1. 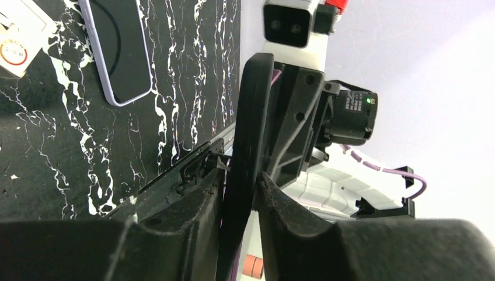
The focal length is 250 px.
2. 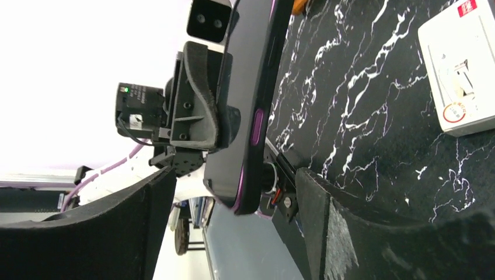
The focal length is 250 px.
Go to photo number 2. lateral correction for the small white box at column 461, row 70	7.4 inches right
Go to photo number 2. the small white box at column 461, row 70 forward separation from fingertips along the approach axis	3.8 inches
